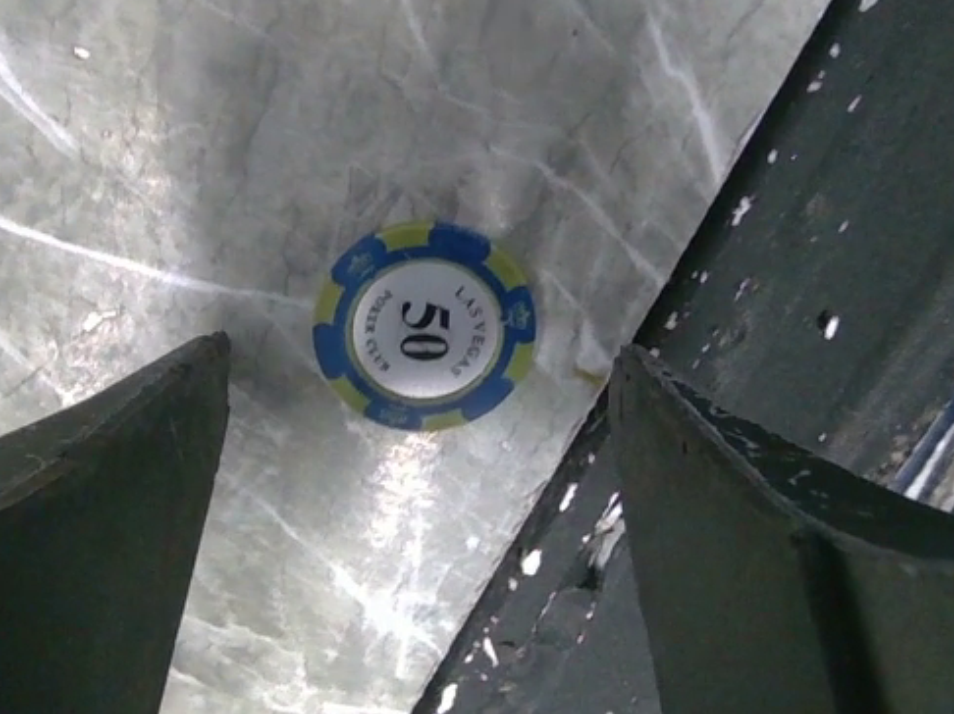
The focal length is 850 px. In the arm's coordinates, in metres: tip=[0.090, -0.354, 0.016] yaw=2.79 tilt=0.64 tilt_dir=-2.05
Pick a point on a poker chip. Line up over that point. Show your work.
Poker chip: pixel (426, 301)
Spot straight below the gripper: (415, 344)
Error right in the image ~ 0.002 m
Error up in the image ~ 0.008 m
Image right, in the arm's axes = (cos(yaw), sin(yaw)) = (cos(2.79), sin(2.79)) = (-0.939, 0.344)
Image up, in the arm's axes = (-sin(yaw), cos(yaw)) = (-0.344, -0.939)
Move = error right * image right + error up * image up = 0.002 * (-0.939, 0.344) + 0.008 * (-0.344, -0.939) = (-0.005, -0.007) m
Goal = tip + move = (0.090, -0.354) + (-0.005, -0.007) = (0.085, -0.361) m
Length of the move = sqrt((-0.005)**2 + (-0.007)**2) = 0.009 m
Already lined up (within 0.02 m)? 0.009 < 0.02, so yes
